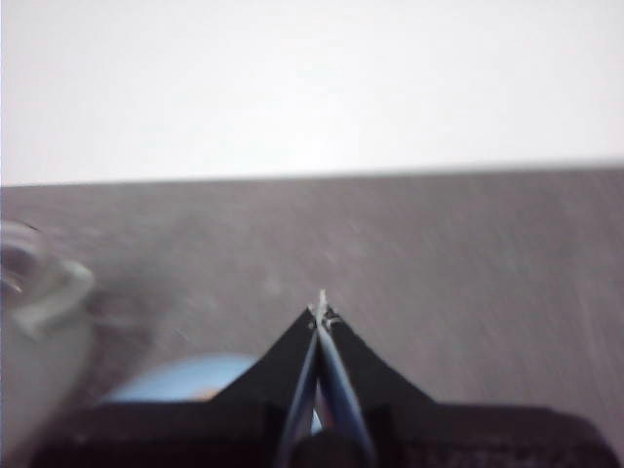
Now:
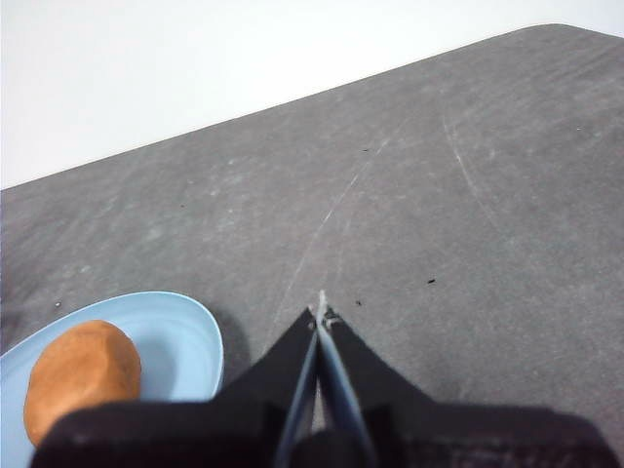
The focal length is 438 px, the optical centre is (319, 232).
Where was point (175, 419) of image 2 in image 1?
on the gripper
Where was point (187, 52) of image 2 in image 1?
[342, 104]
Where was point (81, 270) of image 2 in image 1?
[211, 303]
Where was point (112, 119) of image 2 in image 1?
[259, 146]
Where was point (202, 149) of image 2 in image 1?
[331, 199]
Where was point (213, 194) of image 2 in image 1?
[335, 259]
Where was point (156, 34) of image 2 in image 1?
[319, 84]
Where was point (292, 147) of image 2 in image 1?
[418, 228]
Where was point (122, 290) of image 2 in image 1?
[243, 341]
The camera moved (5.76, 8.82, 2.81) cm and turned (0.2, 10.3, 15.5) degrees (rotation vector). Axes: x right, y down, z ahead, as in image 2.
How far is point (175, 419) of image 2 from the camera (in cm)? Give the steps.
In image 1: it moves with the camera, so can't triangulate
Estimated depth: about 5.4 cm
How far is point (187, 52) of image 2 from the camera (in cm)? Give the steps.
In image 1: (342, 104)
Lens distortion: small
Corrected for the turn = (342, 104) rotated by (-0.2, -10.3, -15.5) degrees = (228, 113)
Shift in y = 113 - 52 = 61 px
Pixels from centre = 113 - 232 = -119 px
Depth = (focal length * move down - pixels from centre * move ahead) / shift = (438 * 8.82 - (-119) * 2.81) / 61 = (3863.16 - (-334.39)) / 61 = 4197.55 / 61 = 68.8 cm
